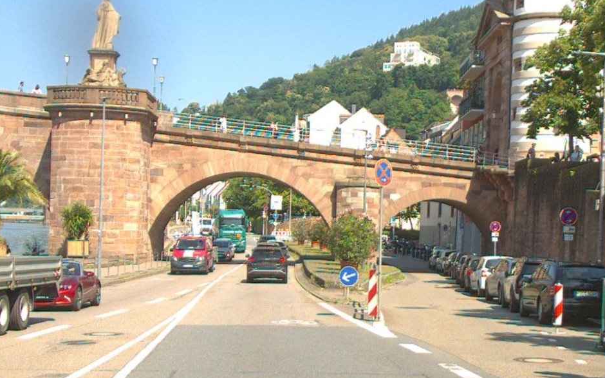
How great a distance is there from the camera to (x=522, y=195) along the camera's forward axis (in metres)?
48.8

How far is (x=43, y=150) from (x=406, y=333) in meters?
49.2

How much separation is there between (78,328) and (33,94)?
156ft

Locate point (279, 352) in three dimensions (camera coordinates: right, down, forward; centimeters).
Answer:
(-35, 235, 1557)

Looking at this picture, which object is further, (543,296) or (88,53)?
(88,53)

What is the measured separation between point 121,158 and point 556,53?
26055 mm

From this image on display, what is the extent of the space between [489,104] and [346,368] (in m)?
59.3

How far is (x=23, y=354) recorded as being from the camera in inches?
594

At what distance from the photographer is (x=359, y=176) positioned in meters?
64.2

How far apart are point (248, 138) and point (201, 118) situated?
3.25 m

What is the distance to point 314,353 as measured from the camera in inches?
611

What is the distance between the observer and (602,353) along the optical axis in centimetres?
1618

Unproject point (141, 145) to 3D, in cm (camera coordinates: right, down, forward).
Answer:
(-950, -247, 6161)

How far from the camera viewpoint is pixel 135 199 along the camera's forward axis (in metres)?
60.7

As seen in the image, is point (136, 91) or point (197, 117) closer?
point (136, 91)

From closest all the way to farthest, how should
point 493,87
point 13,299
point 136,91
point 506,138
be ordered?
1. point 13,299
2. point 136,91
3. point 506,138
4. point 493,87

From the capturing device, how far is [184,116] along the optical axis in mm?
65310

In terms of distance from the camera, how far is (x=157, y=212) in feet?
214

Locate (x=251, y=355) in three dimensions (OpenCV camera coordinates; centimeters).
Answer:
(-75, 232, 1504)

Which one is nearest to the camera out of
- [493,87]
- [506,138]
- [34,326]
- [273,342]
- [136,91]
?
[273,342]

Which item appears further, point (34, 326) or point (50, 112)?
point (50, 112)

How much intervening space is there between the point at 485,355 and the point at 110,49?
165ft

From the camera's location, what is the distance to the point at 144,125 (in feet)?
205
